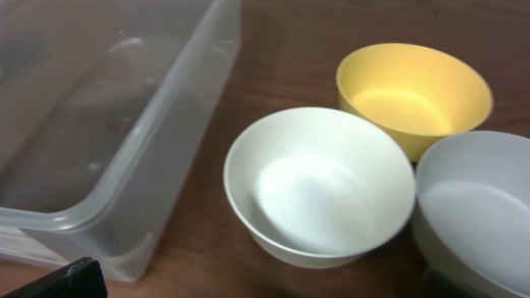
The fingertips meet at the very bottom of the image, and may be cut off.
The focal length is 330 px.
Determine the left-right offset of the bowl seen at [320, 179] from the fingertips. Give it in millimeters. Count right as positive.
48
is the gripper right of the container seen at [63, 159]
(yes/no)
yes
how far till the fingertips are even with the container seen at [63, 159]
Give it in millimeters.
190
Along the approach axis only, how far from the fingertips to the bowl seen at [320, 179]? Give it in millimeters.
161
